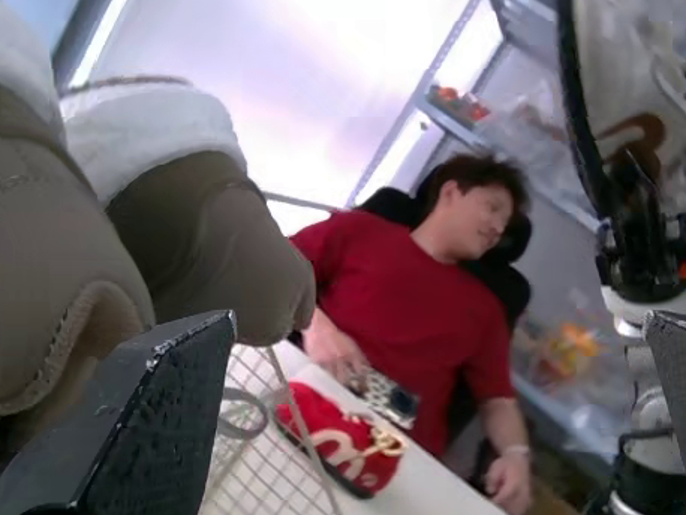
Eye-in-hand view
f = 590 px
Give the depth of the surface at (271, 229) relative to the camera.
~21.5 centimetres
Give the depth of the surface at (334, 386) relative to the camera.
~79.4 centimetres
Give the depth of the surface at (406, 238) relative to the camera.
~115.3 centimetres
Give the depth of the surface at (267, 312) relative to the camera.
~20.2 centimetres
Give the depth of the surface at (295, 298) relative to the camera.
~20.8 centimetres
Give the depth of the surface at (113, 422) relative to the camera.
~6.5 centimetres
Find the depth of the surface at (495, 409).
~114.7 centimetres
How much is the distance from the surface at (113, 422) to the surface at (295, 298)?
~14.4 centimetres
